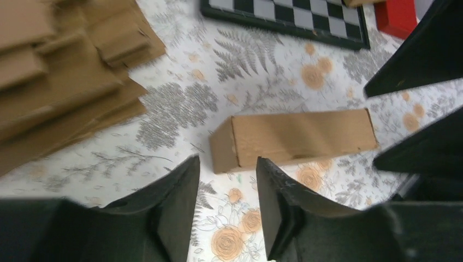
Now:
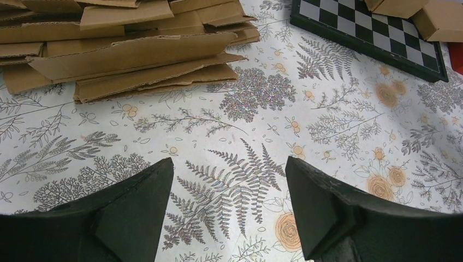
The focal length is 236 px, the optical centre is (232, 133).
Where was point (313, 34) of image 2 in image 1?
[230, 23]
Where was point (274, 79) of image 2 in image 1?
[192, 90]
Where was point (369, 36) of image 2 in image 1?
[290, 15]
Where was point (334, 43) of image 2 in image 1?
[255, 28]
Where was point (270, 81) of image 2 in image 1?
[187, 94]
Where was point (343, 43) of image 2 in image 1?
[264, 26]
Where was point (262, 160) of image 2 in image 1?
hidden
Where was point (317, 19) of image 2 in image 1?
[231, 6]
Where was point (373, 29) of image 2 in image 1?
[293, 5]
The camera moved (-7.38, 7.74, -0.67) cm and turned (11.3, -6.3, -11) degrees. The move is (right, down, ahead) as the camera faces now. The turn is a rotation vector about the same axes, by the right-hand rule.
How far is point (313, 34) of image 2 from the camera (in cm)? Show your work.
Same point in image 1: (230, 23)
Lens distortion: small
Without the rotation = (230, 23) rotated by (-11.3, 6.3, 11) degrees = (271, 78)
Disparity in y = 78 − 34 = 44 px
Pixels from centre = 78 − 133 = -55 px
Depth = (focal length × move down − pixels from centre × move ahead) / disparity = (236 × 7.74 − (-55) × (-0.67)) / 44 = (1826.64 − 36.85) / 44 = 1789.79 / 44 = 40.7 cm
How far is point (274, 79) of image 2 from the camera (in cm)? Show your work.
Same point in image 1: (192, 90)
Lens distortion: small
Without the rotation = (192, 90) rotated by (-11.3, 6.3, 11) degrees = (223, 133)
Disparity in y = 133 − 79 = 54 px
Pixels from centre = 133 − 133 = 0 px
Depth = (focal length × move down − pixels from centre × move ahead) / disparity = (236 × 7.74 − 0 × (-0.67)) / 54 = (1826.64 − 0) / 54 = 1826.64 / 54 = 33.8 cm
